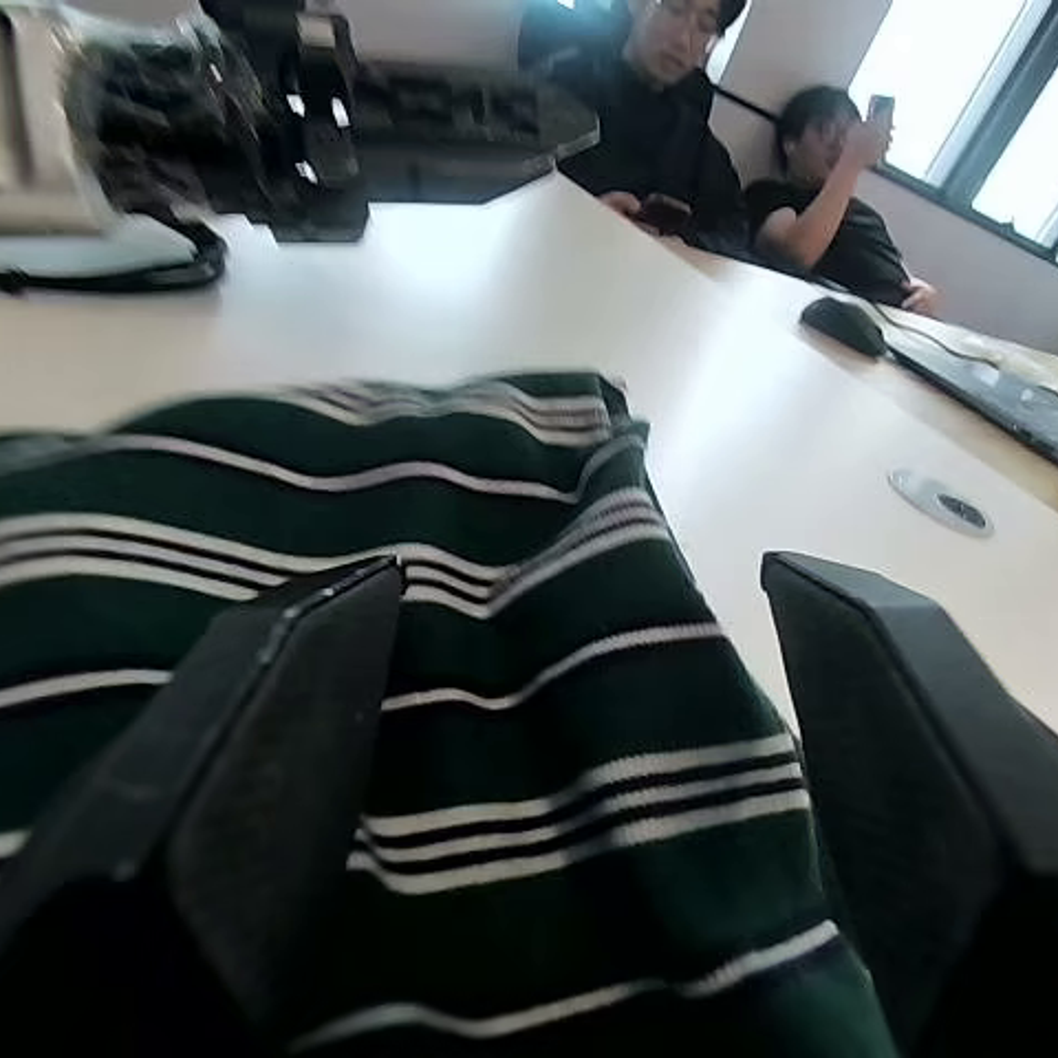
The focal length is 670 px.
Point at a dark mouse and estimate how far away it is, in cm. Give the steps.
Location: (845, 320)
Opposite edges: (809, 305), (885, 341)
Apparent size = √((885 - 809)² + (341 - 305)²) = 84 px
Real size ≈ 8.3 cm
Depth = focal length × real size / apparent size = 670 × 8.3 / 84 = 66.2 cm
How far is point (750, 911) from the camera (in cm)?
8.7
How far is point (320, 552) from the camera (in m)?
0.133
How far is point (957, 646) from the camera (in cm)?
6.8
